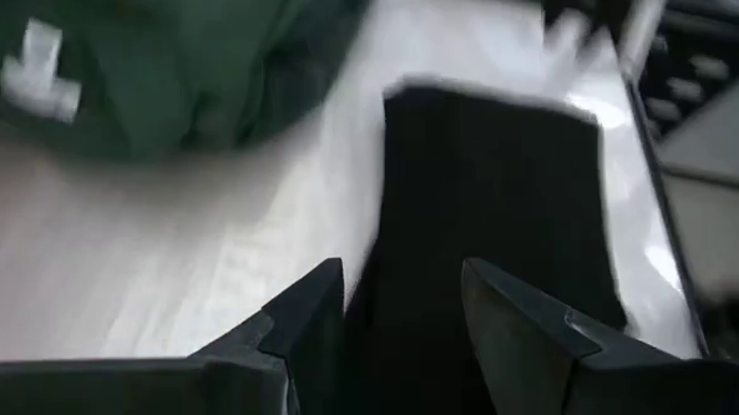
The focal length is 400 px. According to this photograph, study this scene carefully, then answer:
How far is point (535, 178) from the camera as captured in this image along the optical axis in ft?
1.227

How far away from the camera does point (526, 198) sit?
36.1 cm

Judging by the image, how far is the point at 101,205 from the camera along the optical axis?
30.5cm

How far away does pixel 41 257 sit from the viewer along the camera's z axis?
28.1 cm

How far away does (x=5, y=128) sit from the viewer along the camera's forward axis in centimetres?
32.5

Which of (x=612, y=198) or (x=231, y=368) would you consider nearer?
(x=231, y=368)

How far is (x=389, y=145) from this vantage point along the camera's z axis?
36.8cm

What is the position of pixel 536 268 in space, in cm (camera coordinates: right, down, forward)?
(13.5, 5.0, 32.8)

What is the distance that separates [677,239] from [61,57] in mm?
505

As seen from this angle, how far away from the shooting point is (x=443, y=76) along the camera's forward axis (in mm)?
452

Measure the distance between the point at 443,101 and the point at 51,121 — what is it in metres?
0.324

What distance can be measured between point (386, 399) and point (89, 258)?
0.232 m

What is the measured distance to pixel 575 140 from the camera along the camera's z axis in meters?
0.407

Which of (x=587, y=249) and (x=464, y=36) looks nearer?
(x=587, y=249)

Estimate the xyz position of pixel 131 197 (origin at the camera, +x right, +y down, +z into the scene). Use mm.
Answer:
(-186, -8, 311)

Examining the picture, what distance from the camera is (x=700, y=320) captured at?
32.6cm

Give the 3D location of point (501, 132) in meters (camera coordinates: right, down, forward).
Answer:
(0.129, -0.073, 0.396)

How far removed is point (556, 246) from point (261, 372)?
0.338 metres

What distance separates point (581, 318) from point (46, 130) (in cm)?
34.2

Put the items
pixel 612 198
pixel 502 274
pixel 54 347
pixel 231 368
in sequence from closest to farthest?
pixel 231 368 < pixel 502 274 < pixel 54 347 < pixel 612 198

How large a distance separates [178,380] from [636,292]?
384 mm

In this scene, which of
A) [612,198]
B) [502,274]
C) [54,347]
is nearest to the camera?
[502,274]

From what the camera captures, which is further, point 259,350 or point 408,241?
point 408,241
